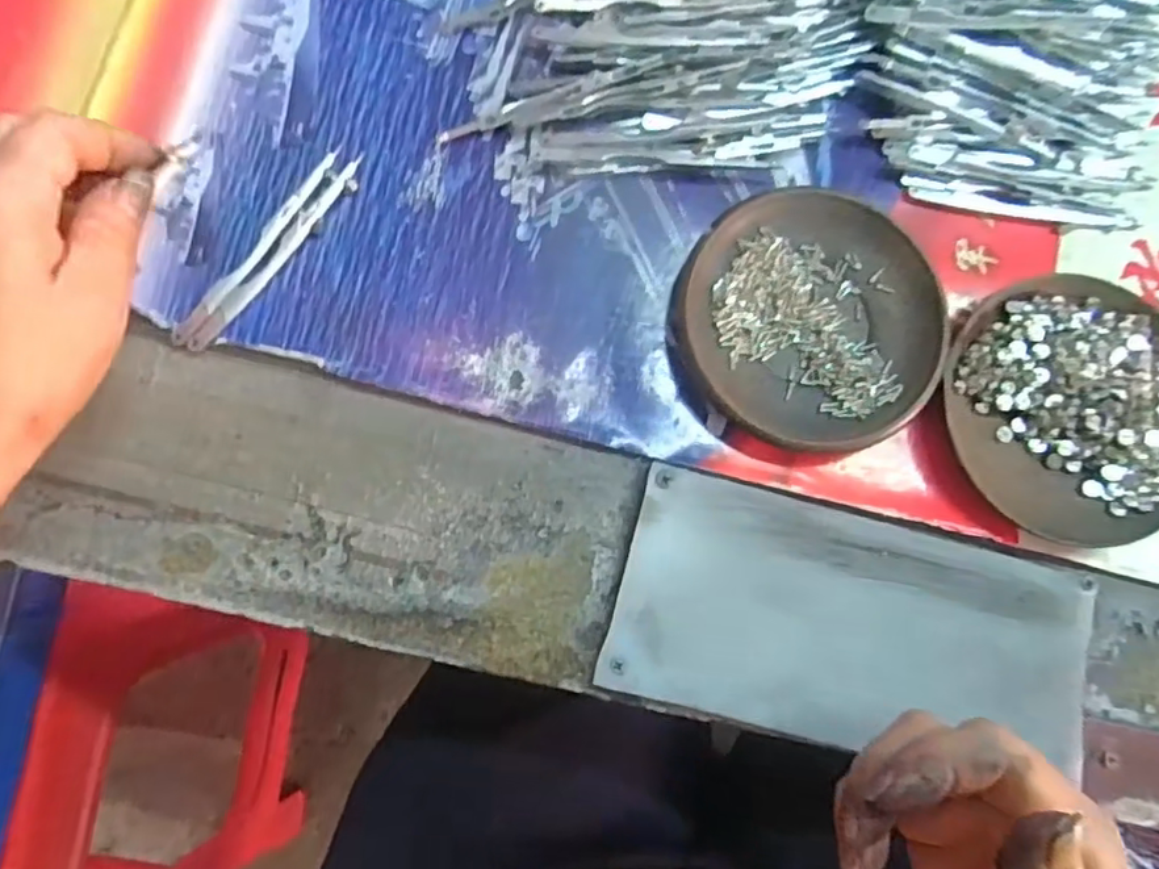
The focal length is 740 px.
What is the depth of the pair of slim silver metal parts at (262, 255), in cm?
31.9
